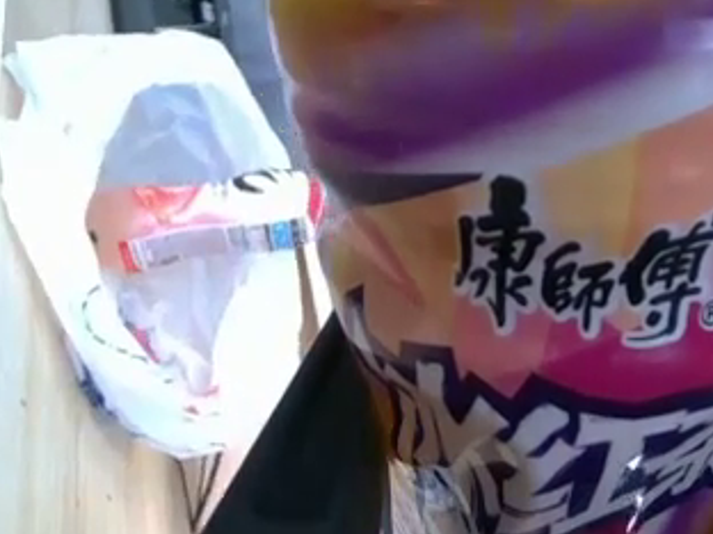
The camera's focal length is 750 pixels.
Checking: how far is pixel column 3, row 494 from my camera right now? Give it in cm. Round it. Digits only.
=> 37
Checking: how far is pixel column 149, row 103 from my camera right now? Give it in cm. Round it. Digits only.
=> 63
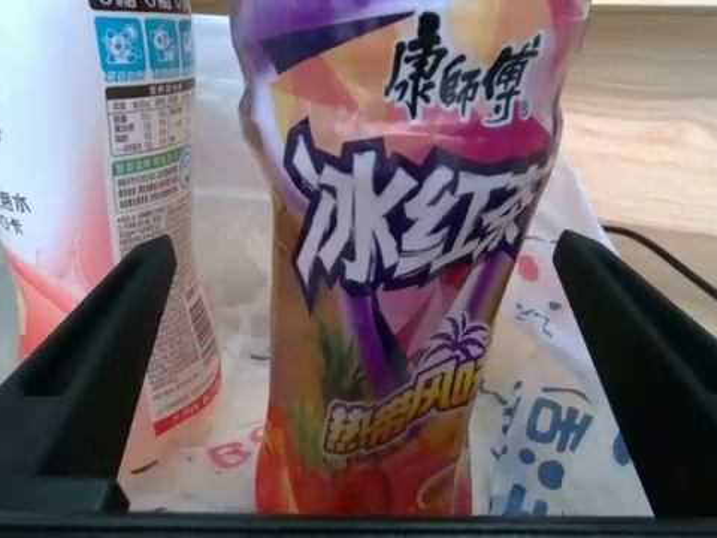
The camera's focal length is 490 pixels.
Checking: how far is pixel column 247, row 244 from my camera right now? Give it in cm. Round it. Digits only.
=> 26
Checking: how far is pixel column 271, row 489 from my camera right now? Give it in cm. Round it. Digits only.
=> 14
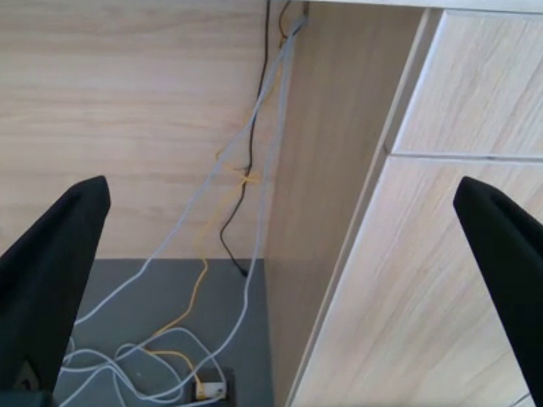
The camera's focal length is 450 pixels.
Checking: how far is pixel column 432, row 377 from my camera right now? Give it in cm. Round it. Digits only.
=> 73
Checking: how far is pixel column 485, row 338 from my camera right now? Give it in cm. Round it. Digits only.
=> 63
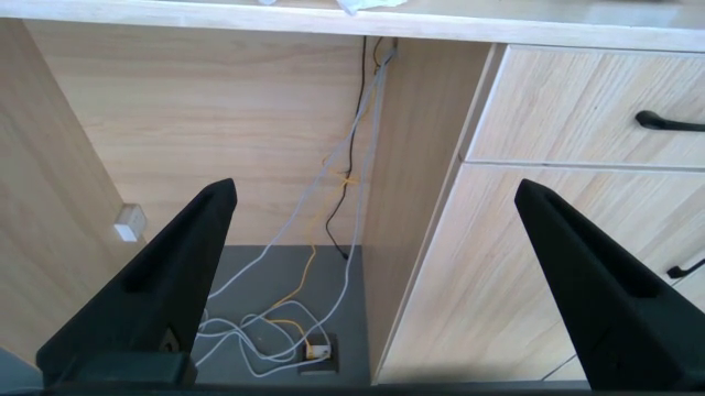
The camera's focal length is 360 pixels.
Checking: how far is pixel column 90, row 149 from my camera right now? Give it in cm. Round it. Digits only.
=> 94
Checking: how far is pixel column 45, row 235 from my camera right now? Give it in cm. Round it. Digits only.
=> 80
